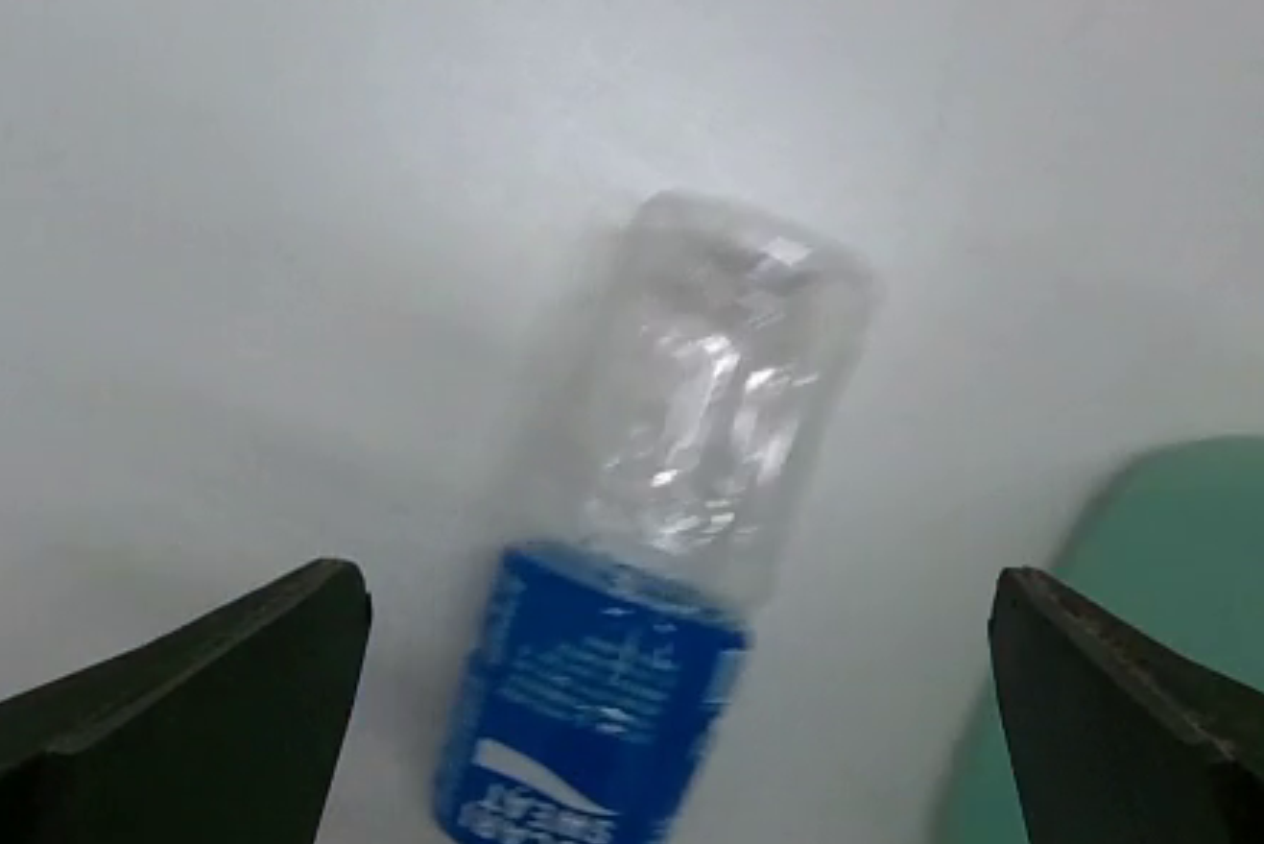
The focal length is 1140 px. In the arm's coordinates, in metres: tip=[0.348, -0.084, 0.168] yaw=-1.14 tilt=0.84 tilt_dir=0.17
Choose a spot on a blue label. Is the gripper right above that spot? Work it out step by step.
Blue label: pixel (603, 666)
Spot straight below the gripper: (534, 477)
Gap right in the image: about 0.009 m
Gap up in the image: about -0.038 m
Image right, in the arm's axes = (cos(yaw), sin(yaw)) = (cos(-1.14), sin(-1.14)) = (0.418, -0.909)
Image up, in the arm's axes = (-sin(yaw), cos(yaw)) = (0.909, 0.418)
Move = gap right * image right + gap up * image up = 0.009 * (0.418, -0.909) + (-0.038) * (0.909, 0.418) = (-0.031, -0.024) m
Goal = tip + move = (0.348, -0.084) + (-0.031, -0.024) = (0.317, -0.108) m
Length of the move = sqrt((-0.031)^2 + (-0.024)^2) = 0.039 m
Lined up (within 0.02 m)? 0.039 >= 0.02, so no
